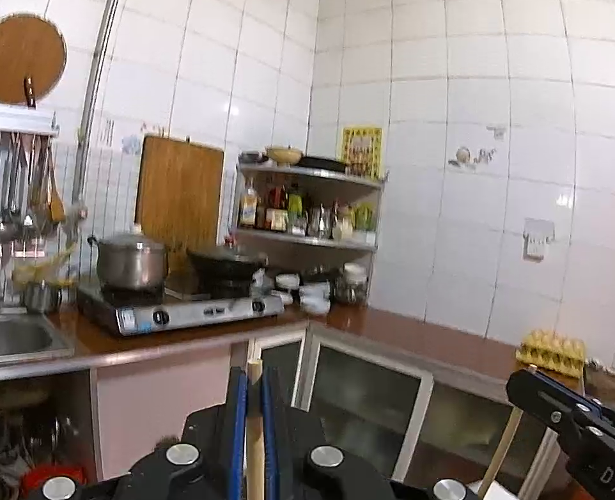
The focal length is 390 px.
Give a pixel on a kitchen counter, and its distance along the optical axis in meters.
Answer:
(413, 332), 1.617 meters

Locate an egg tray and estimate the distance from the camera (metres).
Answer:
(551,351), 1.264 metres

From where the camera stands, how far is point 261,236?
6.211ft

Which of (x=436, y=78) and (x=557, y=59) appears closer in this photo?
(x=557, y=59)

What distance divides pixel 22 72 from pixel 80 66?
248mm

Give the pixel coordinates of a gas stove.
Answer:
(183, 310)

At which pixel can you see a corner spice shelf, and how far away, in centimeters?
(311, 214), 196.3 centimeters

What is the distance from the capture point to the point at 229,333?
1.273m

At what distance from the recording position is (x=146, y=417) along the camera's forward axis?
41.94 inches

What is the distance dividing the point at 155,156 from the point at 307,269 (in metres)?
1.039

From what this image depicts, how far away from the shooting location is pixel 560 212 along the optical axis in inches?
59.19

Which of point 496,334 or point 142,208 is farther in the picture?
point 496,334

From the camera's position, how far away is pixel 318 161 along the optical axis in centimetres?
190.6

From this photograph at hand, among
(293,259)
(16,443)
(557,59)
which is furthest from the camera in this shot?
(293,259)

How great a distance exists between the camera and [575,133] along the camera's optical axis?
56.84 inches

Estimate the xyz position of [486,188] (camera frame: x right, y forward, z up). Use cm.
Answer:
(85.0, 172.5, 30.0)

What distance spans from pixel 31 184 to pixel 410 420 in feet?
5.263

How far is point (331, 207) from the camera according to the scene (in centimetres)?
206.9

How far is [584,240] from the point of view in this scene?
143.0cm

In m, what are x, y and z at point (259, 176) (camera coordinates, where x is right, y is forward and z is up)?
(-0.240, 1.982, 0.374)

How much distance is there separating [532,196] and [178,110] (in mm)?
1634
